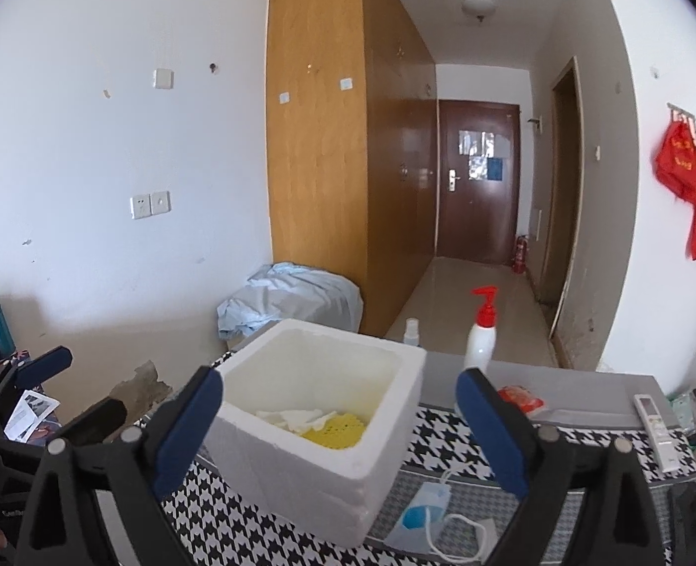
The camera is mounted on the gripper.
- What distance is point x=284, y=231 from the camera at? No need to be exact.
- 1.7 meters.
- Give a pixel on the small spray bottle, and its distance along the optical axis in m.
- x=411, y=332, 0.4 meters
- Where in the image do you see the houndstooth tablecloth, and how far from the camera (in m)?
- x=249, y=533, 0.2 meters
